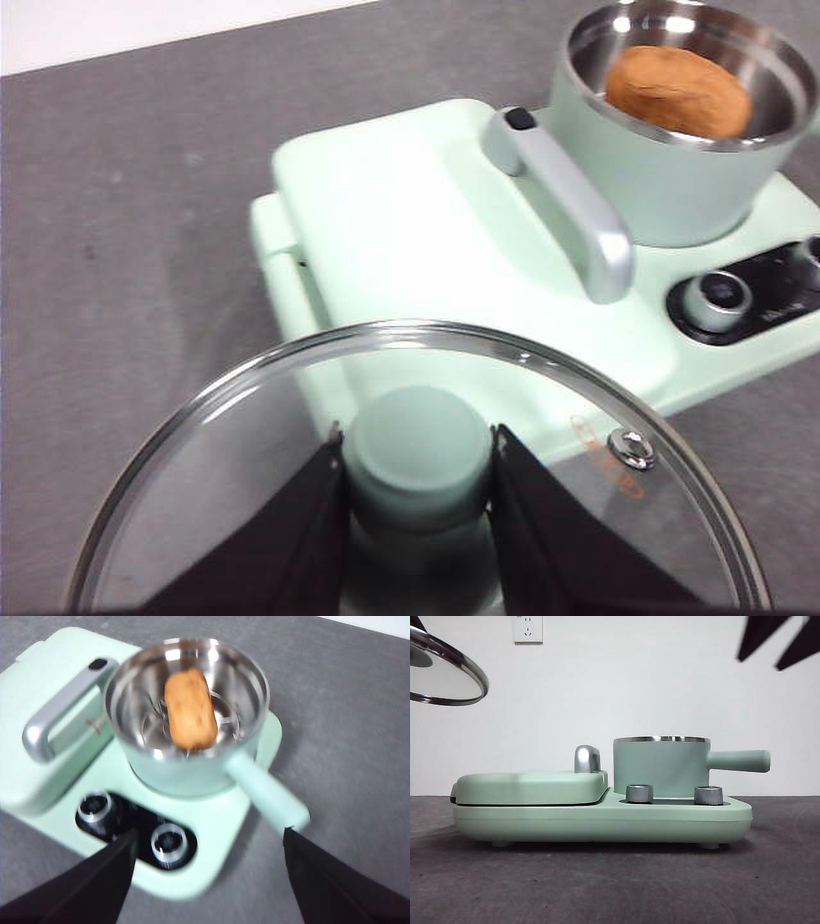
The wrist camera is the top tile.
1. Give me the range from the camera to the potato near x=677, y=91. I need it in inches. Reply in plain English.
The range from the camera to the potato near x=677, y=91 is 14.0 in.
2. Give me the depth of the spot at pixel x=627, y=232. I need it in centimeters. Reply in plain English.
The distance from the camera to the spot at pixel x=627, y=232 is 30.2 cm.
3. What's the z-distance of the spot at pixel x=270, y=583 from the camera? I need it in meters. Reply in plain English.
The z-distance from the camera to the spot at pixel x=270, y=583 is 0.071 m.
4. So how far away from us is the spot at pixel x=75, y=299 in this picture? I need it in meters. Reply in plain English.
Looking through the camera, the spot at pixel x=75, y=299 is about 0.422 m away.
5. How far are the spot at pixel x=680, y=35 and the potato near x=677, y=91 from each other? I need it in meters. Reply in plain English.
A string stretched from the spot at pixel x=680, y=35 to the potato near x=677, y=91 would measure 0.082 m.
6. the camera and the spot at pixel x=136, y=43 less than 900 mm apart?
Yep.
